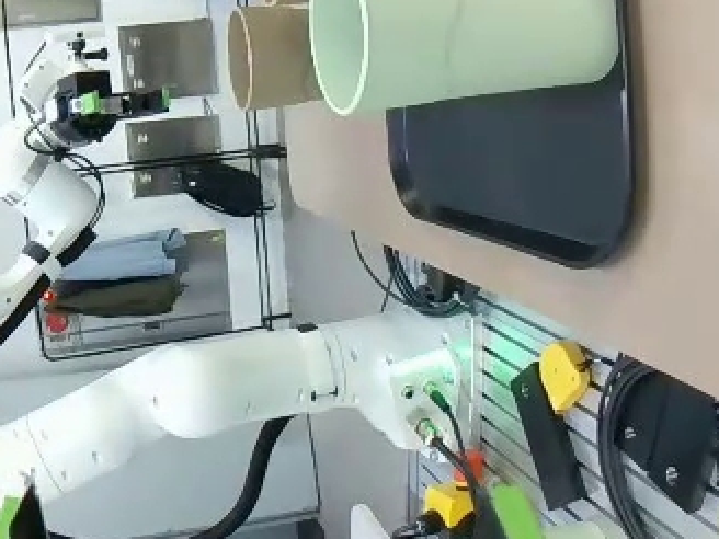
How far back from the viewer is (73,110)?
2.807 ft

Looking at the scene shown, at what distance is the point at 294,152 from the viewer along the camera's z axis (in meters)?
1.096

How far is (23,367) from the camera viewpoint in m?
3.998

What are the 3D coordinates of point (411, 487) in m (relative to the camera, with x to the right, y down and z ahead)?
(0.084, 0.334, 1.195)

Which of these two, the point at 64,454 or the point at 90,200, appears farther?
the point at 90,200

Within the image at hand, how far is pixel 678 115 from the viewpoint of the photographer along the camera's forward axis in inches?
15.39

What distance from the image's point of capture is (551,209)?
1.688 feet

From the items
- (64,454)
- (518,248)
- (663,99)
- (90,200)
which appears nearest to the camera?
(663,99)

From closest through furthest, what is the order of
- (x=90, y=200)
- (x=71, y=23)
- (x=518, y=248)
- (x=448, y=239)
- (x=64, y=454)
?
(x=518, y=248)
(x=448, y=239)
(x=64, y=454)
(x=90, y=200)
(x=71, y=23)

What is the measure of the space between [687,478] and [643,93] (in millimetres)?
339

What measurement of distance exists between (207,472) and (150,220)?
4.892 ft

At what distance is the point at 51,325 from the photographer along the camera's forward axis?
4017 mm

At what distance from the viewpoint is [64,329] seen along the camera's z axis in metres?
4.048

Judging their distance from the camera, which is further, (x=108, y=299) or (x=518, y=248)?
(x=108, y=299)

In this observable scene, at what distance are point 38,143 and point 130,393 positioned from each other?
35.8 centimetres

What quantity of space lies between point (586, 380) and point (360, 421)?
303.2 cm

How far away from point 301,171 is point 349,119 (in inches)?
9.07

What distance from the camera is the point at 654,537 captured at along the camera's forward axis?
25.70 inches

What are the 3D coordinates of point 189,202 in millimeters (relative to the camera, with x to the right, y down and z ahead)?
(-910, -363, 4209)

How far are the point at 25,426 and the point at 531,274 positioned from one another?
0.620 meters

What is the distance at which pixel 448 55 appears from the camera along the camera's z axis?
38.1 centimetres

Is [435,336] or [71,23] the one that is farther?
[71,23]

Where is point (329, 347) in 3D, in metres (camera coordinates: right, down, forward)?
(-0.035, 0.094, 0.962)
